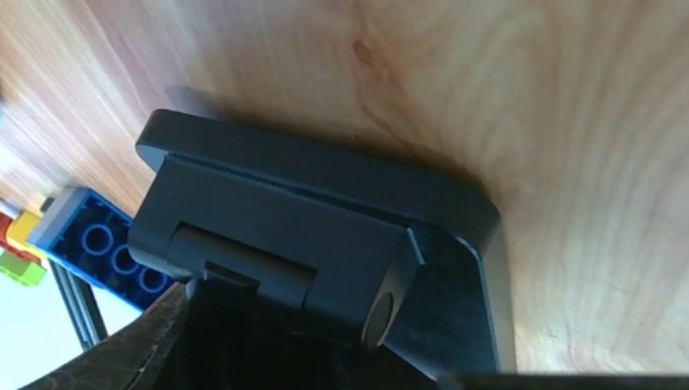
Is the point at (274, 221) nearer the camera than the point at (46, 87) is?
Yes.
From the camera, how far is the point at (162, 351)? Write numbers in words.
Nine centimetres.
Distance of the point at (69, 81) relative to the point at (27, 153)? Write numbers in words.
Thirteen centimetres.
